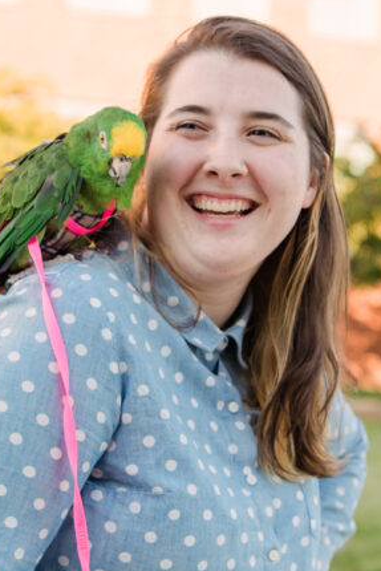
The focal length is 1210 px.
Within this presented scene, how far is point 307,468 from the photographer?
1.66 meters

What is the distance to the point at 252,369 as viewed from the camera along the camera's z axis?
169 cm

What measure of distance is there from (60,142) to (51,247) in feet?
0.68

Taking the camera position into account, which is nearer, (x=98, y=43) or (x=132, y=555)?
(x=132, y=555)

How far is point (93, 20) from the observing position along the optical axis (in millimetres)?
20512

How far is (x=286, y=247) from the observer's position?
180cm

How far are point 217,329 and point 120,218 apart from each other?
21cm

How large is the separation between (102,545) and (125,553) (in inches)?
1.1

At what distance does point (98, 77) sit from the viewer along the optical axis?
20.6 meters

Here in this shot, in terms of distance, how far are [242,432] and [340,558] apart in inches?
232

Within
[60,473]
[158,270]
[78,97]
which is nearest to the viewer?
[60,473]

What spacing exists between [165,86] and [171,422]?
511mm

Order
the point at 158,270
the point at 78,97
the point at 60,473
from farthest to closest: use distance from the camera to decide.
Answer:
1. the point at 78,97
2. the point at 158,270
3. the point at 60,473

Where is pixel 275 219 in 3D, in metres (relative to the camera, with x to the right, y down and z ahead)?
(0.11, -0.09, 1.65)

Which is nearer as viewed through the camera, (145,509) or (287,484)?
(145,509)

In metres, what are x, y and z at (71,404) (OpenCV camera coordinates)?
(-0.13, 0.13, 1.33)

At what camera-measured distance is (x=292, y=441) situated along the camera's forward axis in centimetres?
164

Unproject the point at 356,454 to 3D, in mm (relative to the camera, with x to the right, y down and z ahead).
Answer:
(278, 285, 2038)

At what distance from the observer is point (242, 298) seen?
176 centimetres

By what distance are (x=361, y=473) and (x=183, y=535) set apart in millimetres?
727

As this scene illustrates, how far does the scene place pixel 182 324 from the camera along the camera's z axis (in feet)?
5.10

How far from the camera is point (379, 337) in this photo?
875 inches

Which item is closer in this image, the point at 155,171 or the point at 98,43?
the point at 155,171
